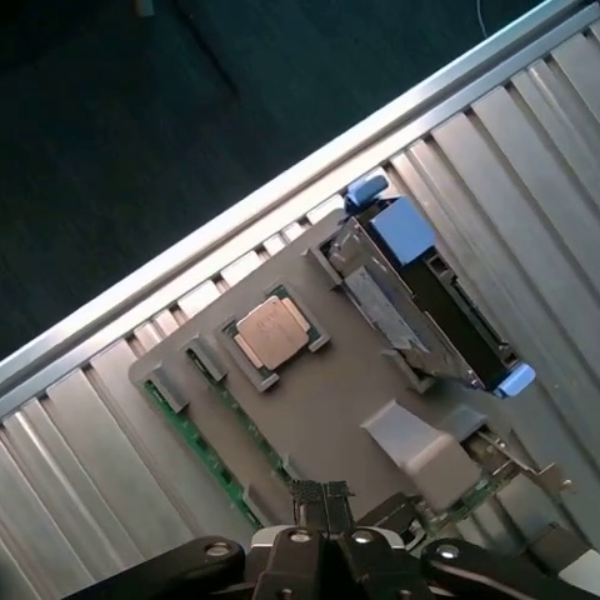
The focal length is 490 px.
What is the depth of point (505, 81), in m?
0.393
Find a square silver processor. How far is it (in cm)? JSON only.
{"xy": [271, 334], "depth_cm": 35.6}
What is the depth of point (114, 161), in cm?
122.7
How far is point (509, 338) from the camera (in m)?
0.385
